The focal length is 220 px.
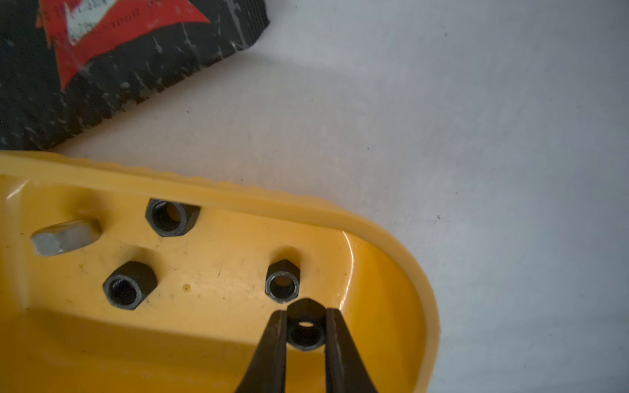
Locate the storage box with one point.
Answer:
(238, 195)

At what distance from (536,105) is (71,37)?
246 mm

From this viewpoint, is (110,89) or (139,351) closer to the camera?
(110,89)

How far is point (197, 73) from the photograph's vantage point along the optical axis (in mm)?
118

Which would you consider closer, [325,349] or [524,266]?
[325,349]

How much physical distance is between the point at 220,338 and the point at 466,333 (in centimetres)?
17.4

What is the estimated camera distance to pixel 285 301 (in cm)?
13.4

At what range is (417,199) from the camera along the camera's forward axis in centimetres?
13.5

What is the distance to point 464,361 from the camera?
0.162m

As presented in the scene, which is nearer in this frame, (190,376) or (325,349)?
(325,349)

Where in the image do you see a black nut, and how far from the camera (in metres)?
[305, 334], 0.091 metres

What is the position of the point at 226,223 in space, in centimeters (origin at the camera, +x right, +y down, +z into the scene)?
(-4.9, 1.5, 13.5)

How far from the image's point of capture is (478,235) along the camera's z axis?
14.0 centimetres

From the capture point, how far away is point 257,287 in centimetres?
14.5

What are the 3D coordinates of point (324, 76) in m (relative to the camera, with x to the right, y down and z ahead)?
(0.010, -0.061, 0.119)

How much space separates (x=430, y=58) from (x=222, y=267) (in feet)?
0.545

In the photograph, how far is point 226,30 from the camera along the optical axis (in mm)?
107

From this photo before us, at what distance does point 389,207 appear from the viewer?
136 millimetres

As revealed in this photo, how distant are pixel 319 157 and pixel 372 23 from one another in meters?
0.070
